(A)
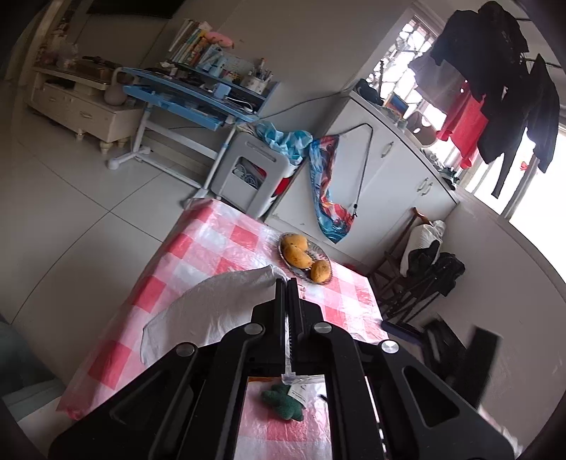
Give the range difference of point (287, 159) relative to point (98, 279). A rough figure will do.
58 cm.
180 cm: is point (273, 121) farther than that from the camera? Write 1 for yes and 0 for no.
0
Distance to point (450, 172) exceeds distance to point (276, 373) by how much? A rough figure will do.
114 cm.
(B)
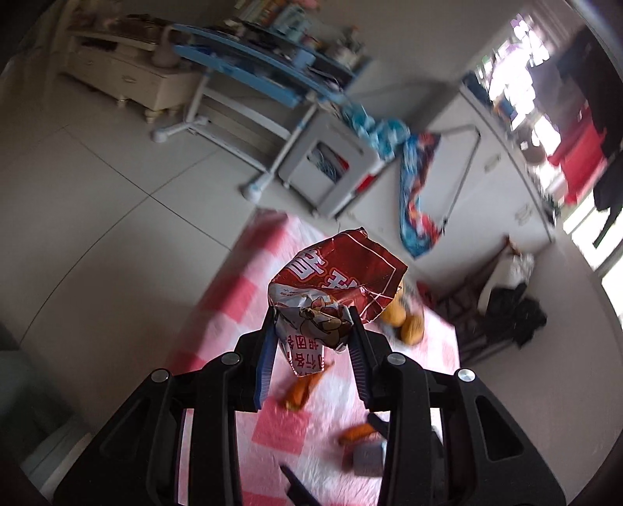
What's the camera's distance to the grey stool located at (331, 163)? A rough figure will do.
108 cm.
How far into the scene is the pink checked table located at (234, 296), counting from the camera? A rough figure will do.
25 cm.
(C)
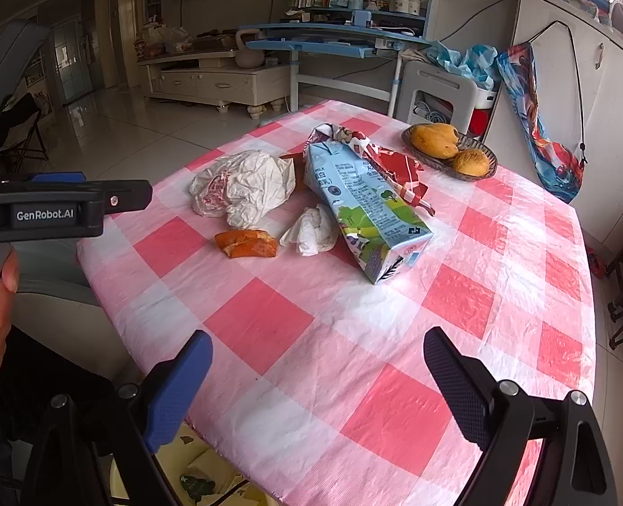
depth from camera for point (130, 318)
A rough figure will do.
17 cm.
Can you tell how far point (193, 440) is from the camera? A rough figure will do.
36 cm.
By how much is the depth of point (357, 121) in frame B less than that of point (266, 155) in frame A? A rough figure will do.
22 cm.
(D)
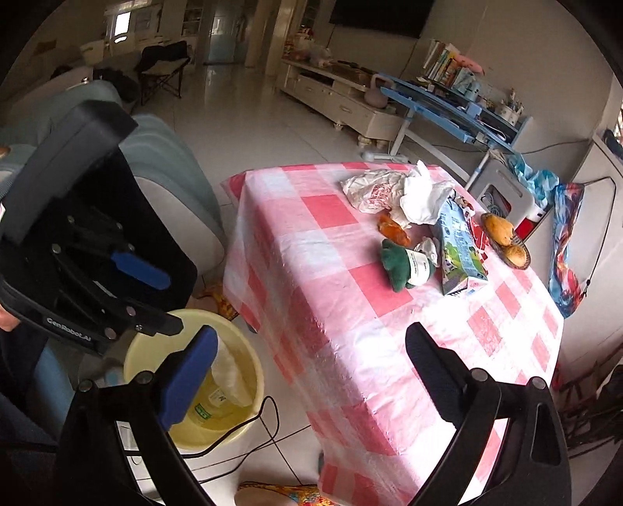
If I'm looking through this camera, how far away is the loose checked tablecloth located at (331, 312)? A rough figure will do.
20 cm.
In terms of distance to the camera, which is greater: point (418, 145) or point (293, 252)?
Point (418, 145).
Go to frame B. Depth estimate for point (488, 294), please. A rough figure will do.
108 cm.
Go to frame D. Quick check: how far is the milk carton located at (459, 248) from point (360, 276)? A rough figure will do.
14 cm.
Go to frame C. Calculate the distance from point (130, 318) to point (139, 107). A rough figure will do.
265 cm.
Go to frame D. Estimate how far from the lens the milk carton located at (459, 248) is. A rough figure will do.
25 cm.
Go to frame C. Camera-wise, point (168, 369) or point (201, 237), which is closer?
Point (168, 369).
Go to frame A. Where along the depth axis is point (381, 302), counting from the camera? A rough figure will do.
137 cm.
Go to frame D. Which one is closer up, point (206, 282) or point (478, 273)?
Point (478, 273).
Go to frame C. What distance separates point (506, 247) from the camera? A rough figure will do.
24 cm.
